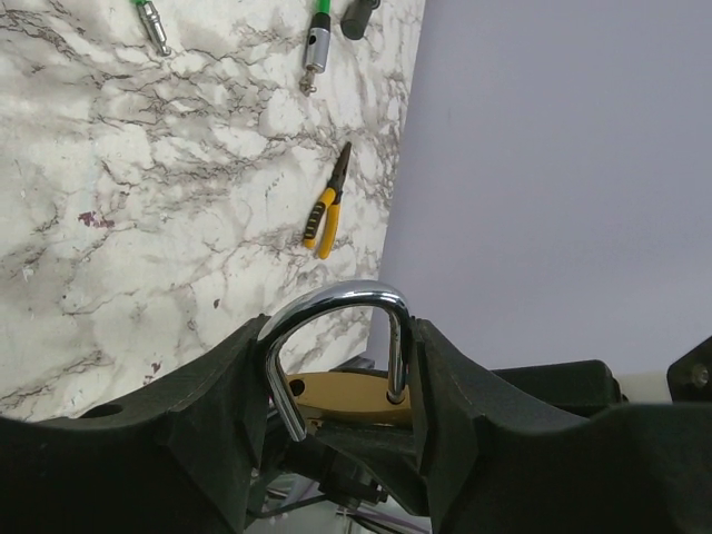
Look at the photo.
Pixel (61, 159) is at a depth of 25.2 cm.
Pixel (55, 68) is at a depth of 23.9 cm.
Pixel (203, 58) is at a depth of 33.4 cm.
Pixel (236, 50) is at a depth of 36.6 cm.
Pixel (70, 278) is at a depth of 27.1 cm.
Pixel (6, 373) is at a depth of 24.7 cm.
